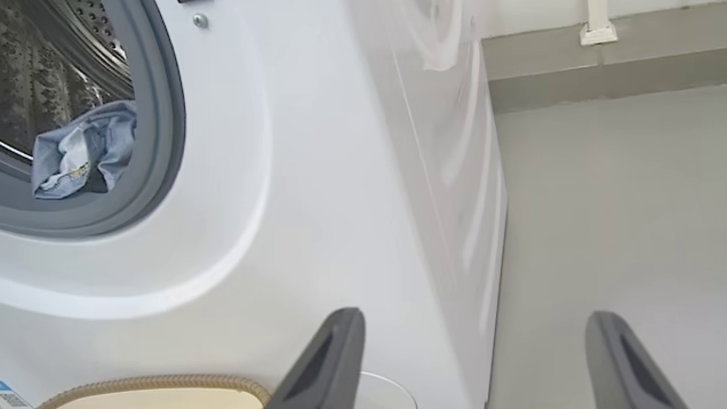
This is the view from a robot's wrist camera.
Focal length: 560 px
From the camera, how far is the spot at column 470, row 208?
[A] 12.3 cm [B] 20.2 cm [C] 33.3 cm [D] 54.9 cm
D
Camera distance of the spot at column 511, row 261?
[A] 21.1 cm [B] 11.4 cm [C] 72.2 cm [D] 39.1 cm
C
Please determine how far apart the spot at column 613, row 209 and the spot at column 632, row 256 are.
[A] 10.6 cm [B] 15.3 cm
A
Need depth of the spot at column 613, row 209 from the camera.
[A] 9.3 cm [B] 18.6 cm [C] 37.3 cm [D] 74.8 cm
D
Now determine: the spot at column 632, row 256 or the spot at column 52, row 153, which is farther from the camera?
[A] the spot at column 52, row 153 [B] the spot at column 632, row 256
B
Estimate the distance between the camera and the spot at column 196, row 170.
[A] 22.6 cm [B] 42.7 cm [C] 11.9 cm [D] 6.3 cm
B
